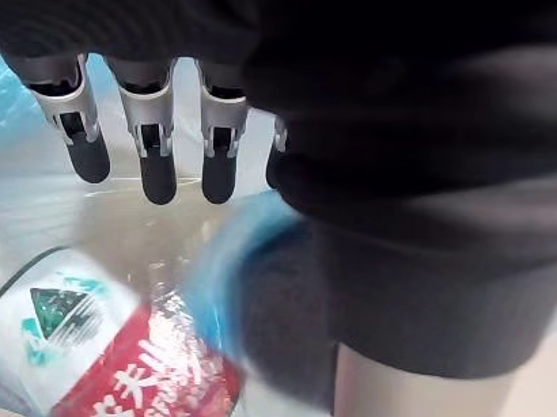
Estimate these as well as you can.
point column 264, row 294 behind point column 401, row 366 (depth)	3.8 in.
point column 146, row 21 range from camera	2.8 in.
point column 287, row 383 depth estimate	6.6 in.
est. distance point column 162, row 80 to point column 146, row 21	2.2 in.
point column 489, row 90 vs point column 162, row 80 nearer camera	Point column 489, row 90.
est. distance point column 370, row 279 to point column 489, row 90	1.2 in.
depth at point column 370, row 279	2.7 in.
